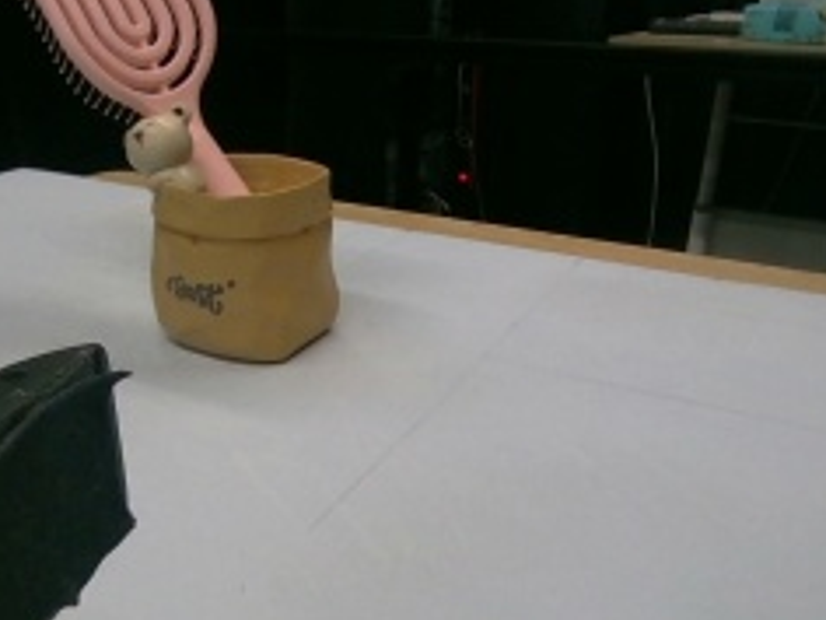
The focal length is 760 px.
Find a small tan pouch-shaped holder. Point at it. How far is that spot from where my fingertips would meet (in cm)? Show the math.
Where the fingertips would meet: pixel (488, 408), depth: about 11.2 cm
Small tan pouch-shaped holder: pixel (243, 246), depth: about 31.1 cm
Forward = object depth - fingertip depth = 31.1 - 11.2 = 19.9 cm
Right of the fingertips: about -8.4 cm
Down from the fingertips: about -5.1 cm
Distance = sqrt(forward^2 + right^2 + down^2) = sqrt(19.9^2 + (-8.4)^2 + (-5.1)^2) = 22.2 cm
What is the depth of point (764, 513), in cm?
24.0
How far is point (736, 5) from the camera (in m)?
1.516
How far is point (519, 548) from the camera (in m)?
0.227
